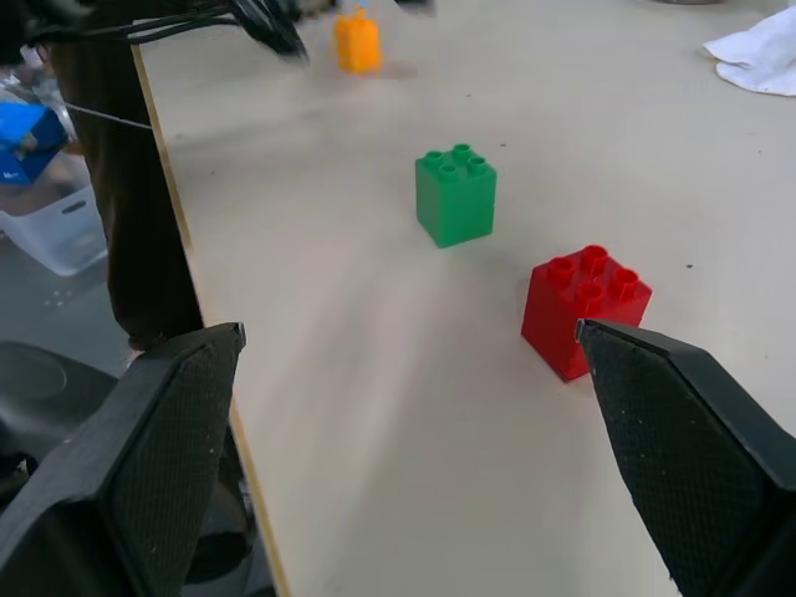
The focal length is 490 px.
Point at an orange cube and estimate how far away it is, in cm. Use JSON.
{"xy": [357, 41], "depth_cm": 43.1}
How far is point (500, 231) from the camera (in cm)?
26.6
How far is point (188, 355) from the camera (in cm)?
7.9
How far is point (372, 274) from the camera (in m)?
0.248
